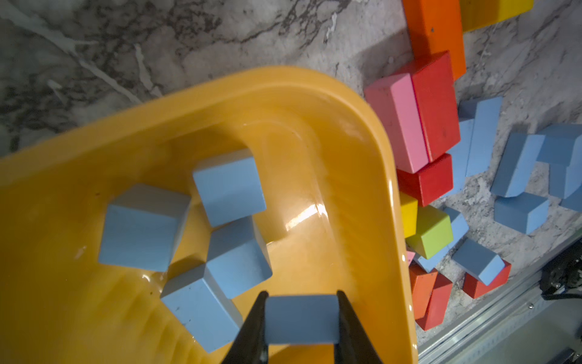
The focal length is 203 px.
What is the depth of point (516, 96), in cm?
18.8
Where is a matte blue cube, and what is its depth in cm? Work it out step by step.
Position in the image: (301, 322)
Opposite edges: (265, 321), (338, 319)
Size in pixels = √((338 − 265)² + (321 − 319)²) = 73 px
True size ≈ 2.6 cm
Depth = focal length × true size / size in pixels = 203 × 2.6 / 73 = 7.2 cm
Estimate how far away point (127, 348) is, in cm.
10.9
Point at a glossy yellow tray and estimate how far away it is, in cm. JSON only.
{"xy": [387, 164], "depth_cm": 8.5}
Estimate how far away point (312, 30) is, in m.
0.119
